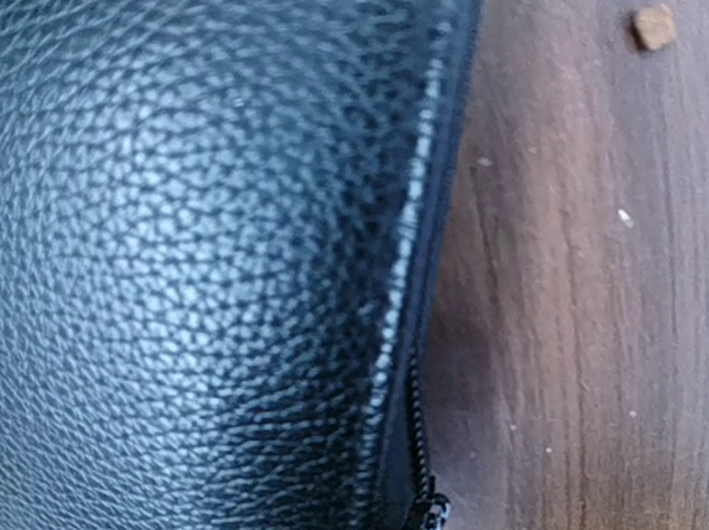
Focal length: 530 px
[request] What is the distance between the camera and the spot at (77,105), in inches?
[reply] ~2.3 in
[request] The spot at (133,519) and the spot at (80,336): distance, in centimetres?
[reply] ~3.0 cm
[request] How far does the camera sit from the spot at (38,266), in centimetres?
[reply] ~6.3 cm
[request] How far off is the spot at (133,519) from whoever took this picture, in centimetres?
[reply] ~7.0 cm
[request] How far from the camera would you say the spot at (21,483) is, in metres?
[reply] ~0.073 m
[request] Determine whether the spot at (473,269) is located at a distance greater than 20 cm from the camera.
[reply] no
